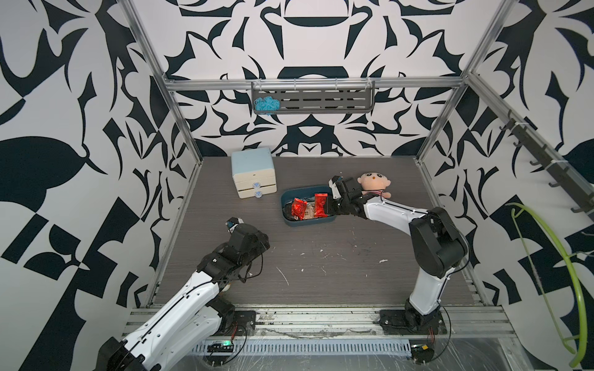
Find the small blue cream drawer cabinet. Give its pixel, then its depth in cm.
(253, 172), 96.7 cm
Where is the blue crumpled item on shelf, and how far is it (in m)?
(268, 104), 0.920 m
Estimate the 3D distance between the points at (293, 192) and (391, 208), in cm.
47.5
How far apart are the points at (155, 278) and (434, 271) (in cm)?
94.0
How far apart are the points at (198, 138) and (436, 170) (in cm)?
118.0
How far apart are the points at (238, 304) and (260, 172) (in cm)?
48.9
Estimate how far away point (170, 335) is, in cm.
45.2
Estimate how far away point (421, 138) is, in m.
1.17
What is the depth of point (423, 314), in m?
0.63
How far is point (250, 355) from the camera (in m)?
0.70
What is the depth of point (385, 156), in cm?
127.2
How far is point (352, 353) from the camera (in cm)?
70.8
